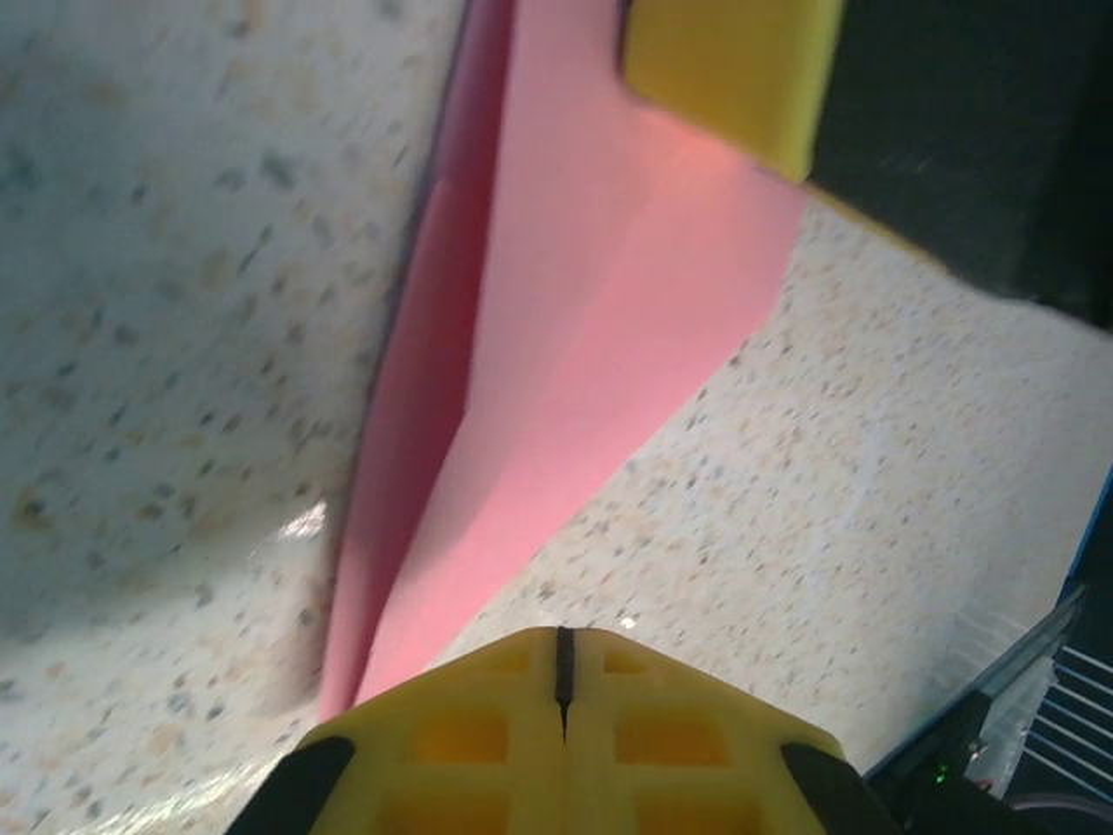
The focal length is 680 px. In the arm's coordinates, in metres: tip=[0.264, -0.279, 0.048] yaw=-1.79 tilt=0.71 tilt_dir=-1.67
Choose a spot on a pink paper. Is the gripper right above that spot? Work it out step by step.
Pink paper: at (632, 265)
Spot straight below the gripper: (426, 545)
Offset right in the picture: about 0.047 m
Offset up in the picture: about 0.044 m
Picture right, in the arm's axes = (cos(yaw), sin(yaw)) = (cos(-1.79), sin(-1.79)) = (-0.217, -0.976)
Picture up, in the arm's axes = (-sin(yaw), cos(yaw)) = (0.976, -0.217)
Move = offset right * picture right + offset up * picture up = 0.047 * (-0.217, -0.976) + 0.044 * (0.976, -0.217) = (0.033, -0.055) m
New position = tip + move = (0.264, -0.279) + (0.033, -0.055) = (0.297, -0.334) m
Length of the move = sqrt(0.033^2 + (-0.055)^2) = 0.064 m
Lined up (within 0.02 m)? 0.064 >= 0.02, so no
